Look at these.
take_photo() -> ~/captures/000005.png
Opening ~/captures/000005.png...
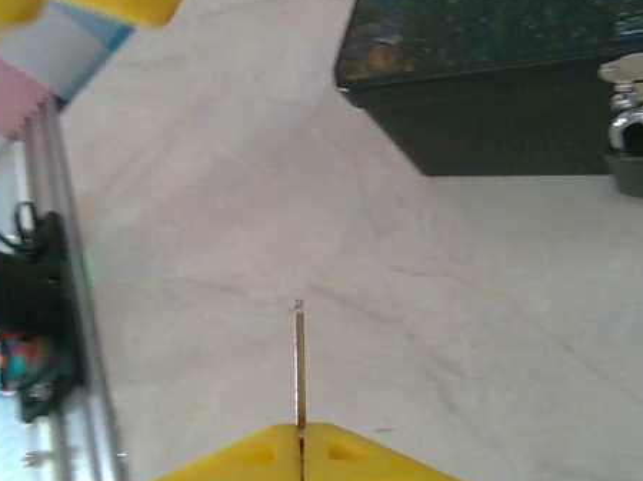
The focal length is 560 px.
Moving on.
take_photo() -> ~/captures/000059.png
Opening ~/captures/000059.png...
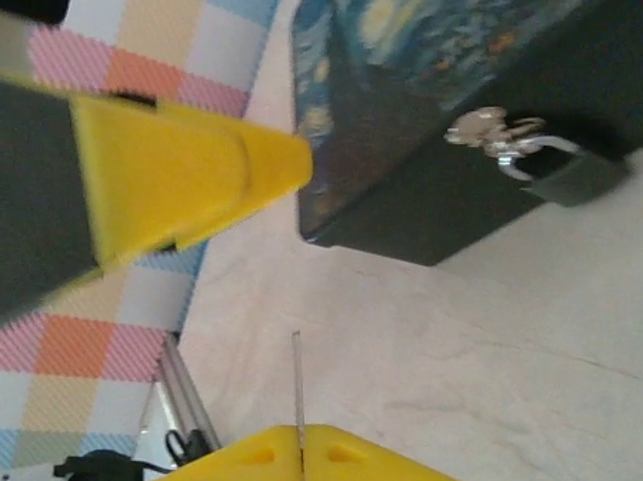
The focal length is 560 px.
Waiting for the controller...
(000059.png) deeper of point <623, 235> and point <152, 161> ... Point <623, 235>.
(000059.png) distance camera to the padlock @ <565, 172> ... 22.9 cm.
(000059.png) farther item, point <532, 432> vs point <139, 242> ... Point <532, 432>.
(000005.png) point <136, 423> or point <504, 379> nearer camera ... Point <504, 379>.
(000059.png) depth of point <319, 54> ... 32.8 cm.
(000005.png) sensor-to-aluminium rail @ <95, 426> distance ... 37.7 cm.
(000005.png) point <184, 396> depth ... 34.3 cm.
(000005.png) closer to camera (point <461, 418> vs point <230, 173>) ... Point <461, 418>.
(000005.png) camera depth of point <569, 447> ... 22.0 cm.
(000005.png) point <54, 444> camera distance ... 39.4 cm.
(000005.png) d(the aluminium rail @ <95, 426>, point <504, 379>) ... 27.9 cm.
